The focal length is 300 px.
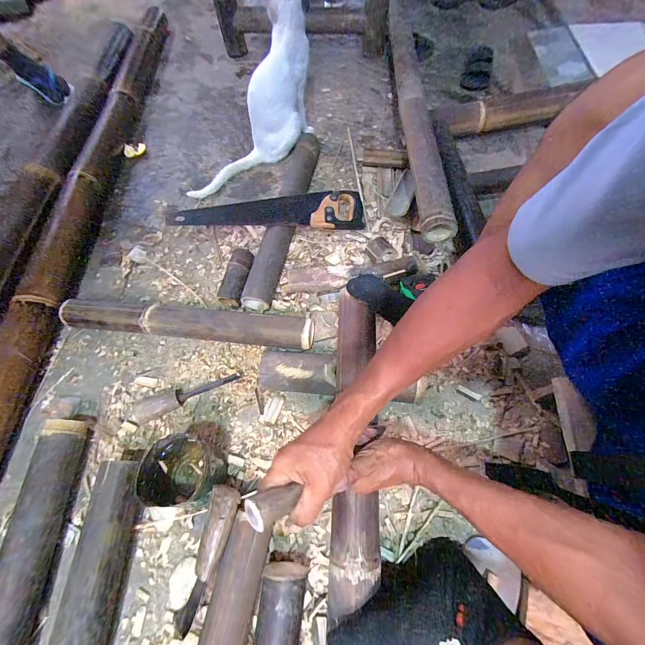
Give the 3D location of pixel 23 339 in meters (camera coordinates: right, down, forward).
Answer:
(-0.597, 0.033, 0.607)

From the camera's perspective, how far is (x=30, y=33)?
1.080m

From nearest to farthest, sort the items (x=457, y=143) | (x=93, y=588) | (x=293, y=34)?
(x=93, y=588) < (x=293, y=34) < (x=457, y=143)

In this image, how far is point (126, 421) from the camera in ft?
1.910

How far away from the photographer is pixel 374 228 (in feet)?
2.517

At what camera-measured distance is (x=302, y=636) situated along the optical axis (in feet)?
1.456

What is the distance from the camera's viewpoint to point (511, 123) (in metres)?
0.819

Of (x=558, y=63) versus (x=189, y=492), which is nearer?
(x=189, y=492)

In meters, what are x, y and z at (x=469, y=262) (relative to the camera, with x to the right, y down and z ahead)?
(0.155, -0.063, 0.320)

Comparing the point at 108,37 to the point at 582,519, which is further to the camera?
the point at 108,37

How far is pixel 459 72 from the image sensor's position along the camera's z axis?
3.108 ft

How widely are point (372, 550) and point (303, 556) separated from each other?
0.130 metres

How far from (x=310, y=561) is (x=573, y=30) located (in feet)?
5.222

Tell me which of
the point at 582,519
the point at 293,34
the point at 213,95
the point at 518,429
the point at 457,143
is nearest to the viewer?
the point at 582,519

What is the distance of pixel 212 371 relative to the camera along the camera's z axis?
0.623 meters

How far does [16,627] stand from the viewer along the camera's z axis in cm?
42.9

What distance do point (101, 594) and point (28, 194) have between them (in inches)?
32.33

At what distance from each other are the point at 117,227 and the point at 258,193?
1.216 feet

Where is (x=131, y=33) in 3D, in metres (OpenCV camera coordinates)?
(-0.610, -0.925, 0.971)

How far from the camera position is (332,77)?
0.998 meters

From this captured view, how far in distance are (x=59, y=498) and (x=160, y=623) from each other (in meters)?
0.254

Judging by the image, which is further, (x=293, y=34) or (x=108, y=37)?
(x=108, y=37)

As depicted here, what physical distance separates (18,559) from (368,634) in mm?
512
